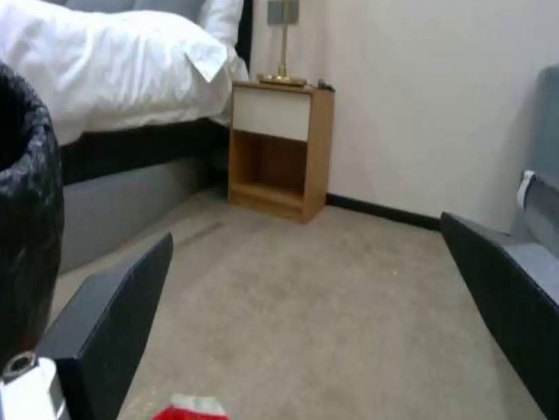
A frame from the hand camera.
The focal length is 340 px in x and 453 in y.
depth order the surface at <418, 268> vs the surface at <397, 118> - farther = The surface at <397, 118>
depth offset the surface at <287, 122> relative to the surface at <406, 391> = 0.71 m
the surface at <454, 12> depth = 1.39 m
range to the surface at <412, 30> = 1.47 m
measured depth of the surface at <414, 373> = 0.75 m
